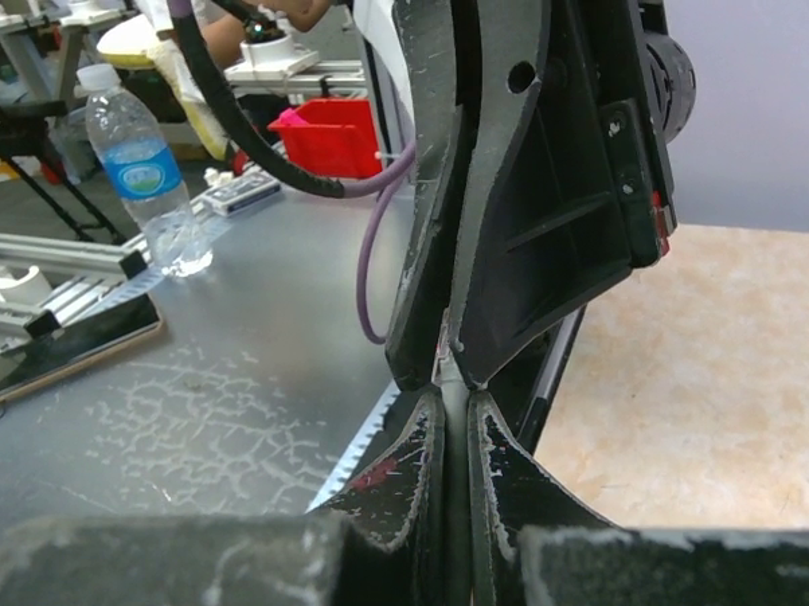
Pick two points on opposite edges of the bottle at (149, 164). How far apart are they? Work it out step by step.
Physical size ≈ 6.3 cm
Endpoints: (113, 183), (171, 154)
Size in pixels = √((171 - 113)² + (183 - 154)²) = 65 px
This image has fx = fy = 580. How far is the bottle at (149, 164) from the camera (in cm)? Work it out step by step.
Depth = focal length × physical size / size in pixels = 580 × 6.3 / 65 = 56.2 cm
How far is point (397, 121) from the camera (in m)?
0.735
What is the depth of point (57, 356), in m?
0.537
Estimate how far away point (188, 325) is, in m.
0.577
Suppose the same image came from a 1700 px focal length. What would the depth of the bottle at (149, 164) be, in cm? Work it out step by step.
Depth = focal length × physical size / size in pixels = 1700 × 6.3 / 65 = 164.8 cm
